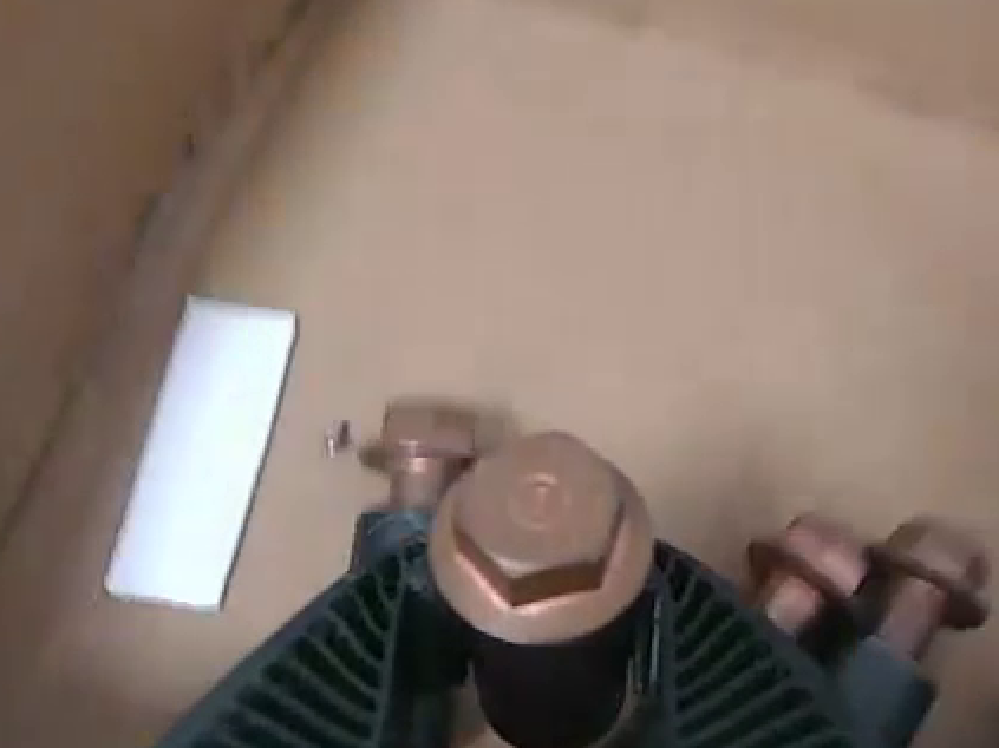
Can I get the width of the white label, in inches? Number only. 0.8
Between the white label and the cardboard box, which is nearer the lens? white label
